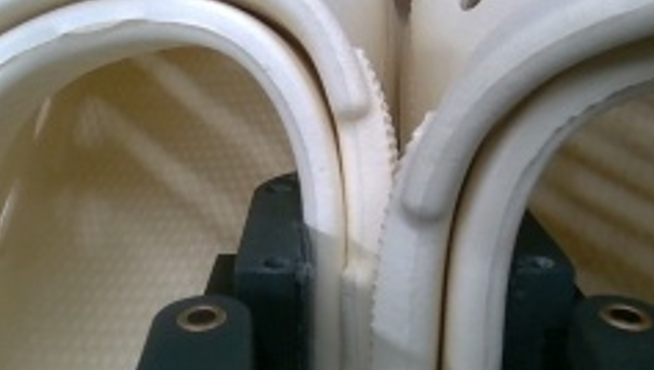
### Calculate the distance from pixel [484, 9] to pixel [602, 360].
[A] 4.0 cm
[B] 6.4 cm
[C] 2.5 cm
[B] 6.4 cm

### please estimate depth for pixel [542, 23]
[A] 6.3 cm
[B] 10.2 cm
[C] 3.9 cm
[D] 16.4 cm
[A] 6.3 cm

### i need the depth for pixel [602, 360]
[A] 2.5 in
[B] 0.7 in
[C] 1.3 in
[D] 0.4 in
[A] 2.5 in

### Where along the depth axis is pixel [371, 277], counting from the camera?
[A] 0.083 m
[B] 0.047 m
[A] 0.083 m

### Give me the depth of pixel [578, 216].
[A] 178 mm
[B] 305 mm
[A] 178 mm

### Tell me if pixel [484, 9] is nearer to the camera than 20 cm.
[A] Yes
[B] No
[A] Yes

